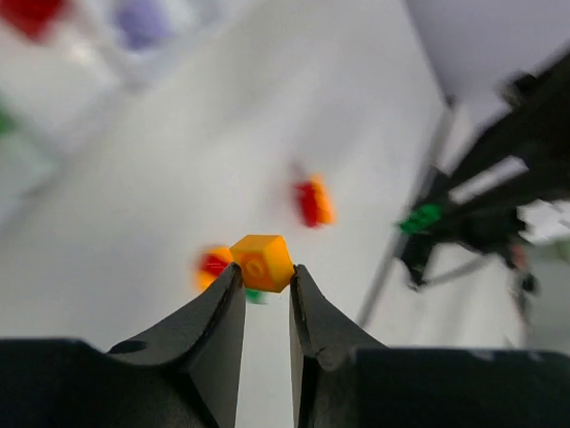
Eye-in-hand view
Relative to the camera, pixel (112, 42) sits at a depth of 294 mm.
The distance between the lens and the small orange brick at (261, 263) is 130 mm.
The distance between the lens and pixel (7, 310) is 240 mm.
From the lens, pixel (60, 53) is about 269 mm away.
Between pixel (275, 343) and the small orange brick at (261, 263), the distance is 53 mm.
